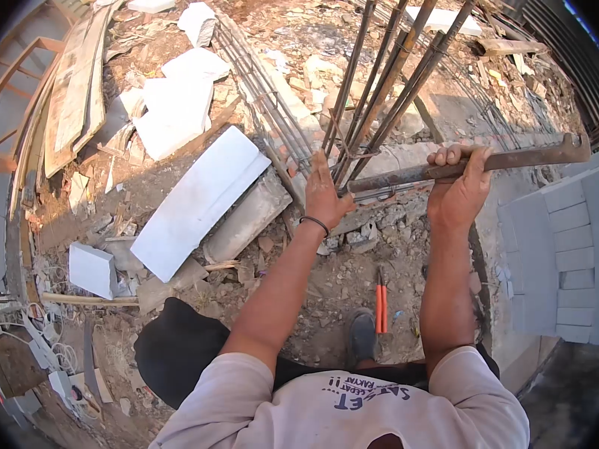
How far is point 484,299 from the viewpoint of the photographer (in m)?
0.67

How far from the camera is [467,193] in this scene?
0.22m

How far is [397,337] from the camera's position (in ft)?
2.12

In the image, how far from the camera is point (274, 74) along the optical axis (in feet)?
2.43

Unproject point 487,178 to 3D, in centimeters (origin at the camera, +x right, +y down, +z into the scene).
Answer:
(24.1, -6.1, 21.7)

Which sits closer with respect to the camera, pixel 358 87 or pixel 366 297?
pixel 366 297

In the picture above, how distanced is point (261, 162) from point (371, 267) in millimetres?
513

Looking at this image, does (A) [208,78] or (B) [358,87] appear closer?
(A) [208,78]

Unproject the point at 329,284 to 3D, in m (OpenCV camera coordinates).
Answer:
(0.096, 0.193, 0.717)

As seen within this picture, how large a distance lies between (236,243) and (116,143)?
2.292ft

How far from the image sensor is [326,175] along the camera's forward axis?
1.450 feet

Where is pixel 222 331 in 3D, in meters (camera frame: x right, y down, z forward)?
(-0.122, 0.168, 0.321)

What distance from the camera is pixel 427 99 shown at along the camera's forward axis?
81.8 centimetres

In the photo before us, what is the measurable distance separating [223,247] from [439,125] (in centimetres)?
101.4

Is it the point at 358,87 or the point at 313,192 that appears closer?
the point at 313,192

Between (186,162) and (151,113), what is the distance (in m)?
0.24

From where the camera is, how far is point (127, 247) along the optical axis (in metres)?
0.80

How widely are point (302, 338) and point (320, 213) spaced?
43.5cm

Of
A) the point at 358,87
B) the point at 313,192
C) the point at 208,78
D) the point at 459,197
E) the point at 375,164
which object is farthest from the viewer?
the point at 358,87

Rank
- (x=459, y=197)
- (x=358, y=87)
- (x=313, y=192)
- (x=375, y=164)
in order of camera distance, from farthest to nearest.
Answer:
(x=358, y=87) > (x=375, y=164) > (x=313, y=192) > (x=459, y=197)

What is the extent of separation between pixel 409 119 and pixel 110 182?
1285 millimetres

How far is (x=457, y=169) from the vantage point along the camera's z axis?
0.25 m

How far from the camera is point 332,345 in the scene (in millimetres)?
635
